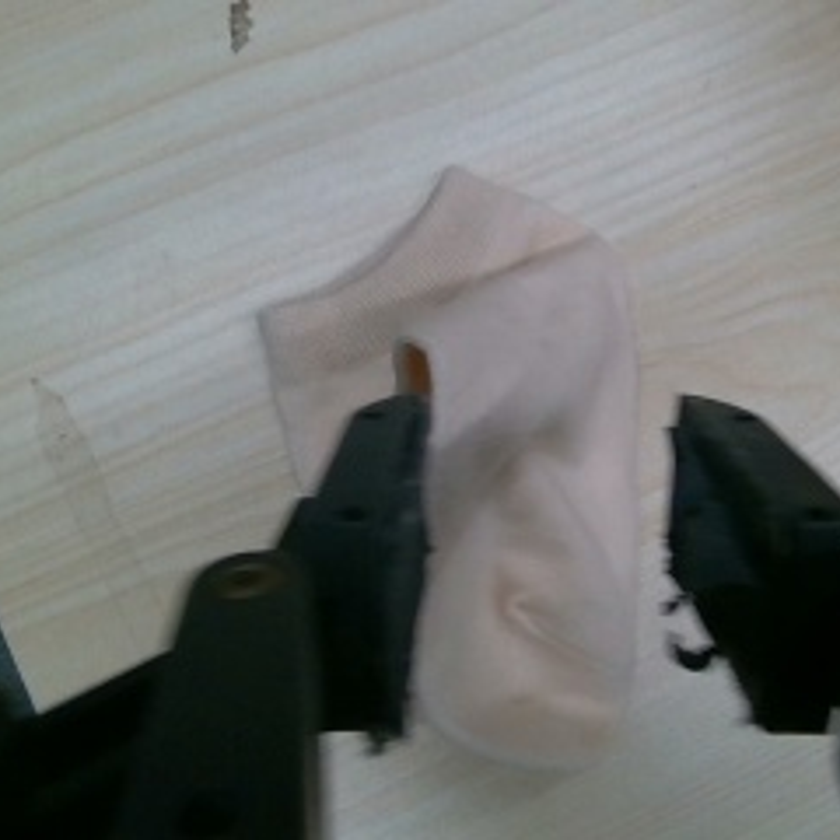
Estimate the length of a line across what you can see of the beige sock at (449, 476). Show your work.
Physical size ≈ 13.3 cm
Edge pixels: (449, 173), (449, 733)
Apparent size = 733 − 173 = 560 px
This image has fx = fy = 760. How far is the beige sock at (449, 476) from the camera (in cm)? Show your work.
Depth = focal length × physical size / apparent size = 760 × 13.3 / 560 = 18.1 cm
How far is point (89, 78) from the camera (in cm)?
18.9
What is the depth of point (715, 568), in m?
0.09
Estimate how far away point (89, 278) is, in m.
0.18
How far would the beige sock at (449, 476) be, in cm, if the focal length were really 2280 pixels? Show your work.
Depth = focal length × physical size / apparent size = 2280 × 13.3 / 560 = 54.1 cm
